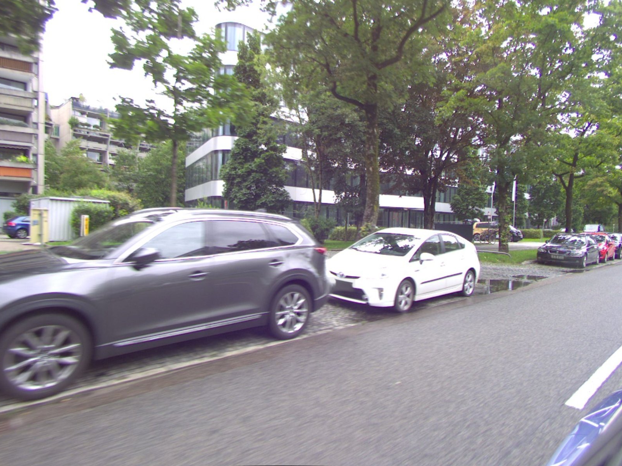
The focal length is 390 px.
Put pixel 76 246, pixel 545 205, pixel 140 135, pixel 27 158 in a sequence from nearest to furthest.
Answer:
pixel 76 246 → pixel 140 135 → pixel 27 158 → pixel 545 205

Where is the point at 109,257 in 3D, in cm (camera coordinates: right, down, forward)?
(-200, 24, 370)

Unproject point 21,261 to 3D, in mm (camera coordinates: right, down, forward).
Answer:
(-2685, 260, 3407)

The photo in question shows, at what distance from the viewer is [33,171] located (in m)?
29.7

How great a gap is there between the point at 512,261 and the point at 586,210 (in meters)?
71.5

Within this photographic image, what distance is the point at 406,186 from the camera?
1123 inches

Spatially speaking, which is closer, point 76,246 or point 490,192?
point 76,246

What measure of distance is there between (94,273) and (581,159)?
107ft

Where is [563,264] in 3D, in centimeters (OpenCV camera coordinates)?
(1081, 130, 1741)

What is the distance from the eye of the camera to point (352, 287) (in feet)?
23.1

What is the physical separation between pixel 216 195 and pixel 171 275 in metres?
25.8

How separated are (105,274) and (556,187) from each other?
72.7 m

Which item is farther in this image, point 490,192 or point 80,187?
point 490,192

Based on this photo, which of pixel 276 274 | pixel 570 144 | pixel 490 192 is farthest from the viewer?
pixel 490 192

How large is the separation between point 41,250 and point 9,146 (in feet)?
110

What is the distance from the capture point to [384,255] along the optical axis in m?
7.48

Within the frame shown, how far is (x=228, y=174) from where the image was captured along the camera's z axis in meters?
24.2

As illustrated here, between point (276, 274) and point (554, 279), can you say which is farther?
point (554, 279)

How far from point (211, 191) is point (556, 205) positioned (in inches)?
2405

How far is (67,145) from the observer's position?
37471 millimetres

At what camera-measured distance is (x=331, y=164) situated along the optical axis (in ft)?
78.9

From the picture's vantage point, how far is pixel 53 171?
37.4 meters

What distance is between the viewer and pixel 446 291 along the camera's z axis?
27.5ft
